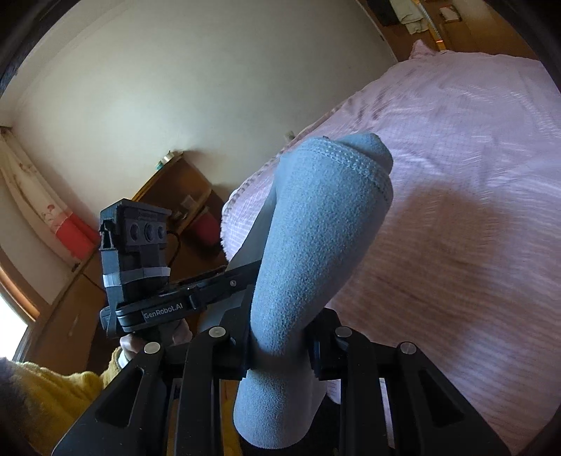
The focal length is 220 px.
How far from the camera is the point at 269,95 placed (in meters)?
1.622

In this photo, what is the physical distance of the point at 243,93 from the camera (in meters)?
1.519

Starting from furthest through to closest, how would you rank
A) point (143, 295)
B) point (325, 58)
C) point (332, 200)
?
point (325, 58)
point (143, 295)
point (332, 200)

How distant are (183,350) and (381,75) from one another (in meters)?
3.369

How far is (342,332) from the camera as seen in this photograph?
0.257ft

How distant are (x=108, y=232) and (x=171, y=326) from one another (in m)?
0.101

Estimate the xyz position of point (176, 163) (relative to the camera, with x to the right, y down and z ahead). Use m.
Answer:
(-0.761, -0.524, 1.404)

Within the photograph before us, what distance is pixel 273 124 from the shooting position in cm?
172.7

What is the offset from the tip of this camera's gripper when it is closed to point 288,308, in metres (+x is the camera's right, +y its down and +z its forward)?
(0.002, -0.009, -0.052)

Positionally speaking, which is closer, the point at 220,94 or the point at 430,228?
the point at 430,228

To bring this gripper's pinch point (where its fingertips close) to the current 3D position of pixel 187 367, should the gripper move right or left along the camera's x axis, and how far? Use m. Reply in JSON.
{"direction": "left", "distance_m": 0.032}

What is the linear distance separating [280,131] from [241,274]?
6.171 ft

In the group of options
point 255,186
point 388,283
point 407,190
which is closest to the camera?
point 388,283

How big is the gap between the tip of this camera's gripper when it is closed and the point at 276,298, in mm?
52

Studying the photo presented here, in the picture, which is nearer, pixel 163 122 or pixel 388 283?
pixel 388 283

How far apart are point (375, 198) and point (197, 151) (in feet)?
5.663

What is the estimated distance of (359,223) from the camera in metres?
0.070

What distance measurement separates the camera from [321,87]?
181.5 cm

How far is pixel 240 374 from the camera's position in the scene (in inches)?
2.62

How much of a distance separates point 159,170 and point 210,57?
1.104m

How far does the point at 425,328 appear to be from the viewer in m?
0.162

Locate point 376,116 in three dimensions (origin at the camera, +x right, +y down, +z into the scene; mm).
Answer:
(281, -341, 508)

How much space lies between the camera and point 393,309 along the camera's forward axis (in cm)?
19.9

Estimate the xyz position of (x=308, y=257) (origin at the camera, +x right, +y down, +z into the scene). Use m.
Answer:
(0.010, 0.008, 0.075)

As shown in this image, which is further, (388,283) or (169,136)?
(169,136)

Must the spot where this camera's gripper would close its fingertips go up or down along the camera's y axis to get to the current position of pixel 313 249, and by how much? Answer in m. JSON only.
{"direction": "up", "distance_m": 0.031}

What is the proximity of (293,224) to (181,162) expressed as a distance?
1656mm
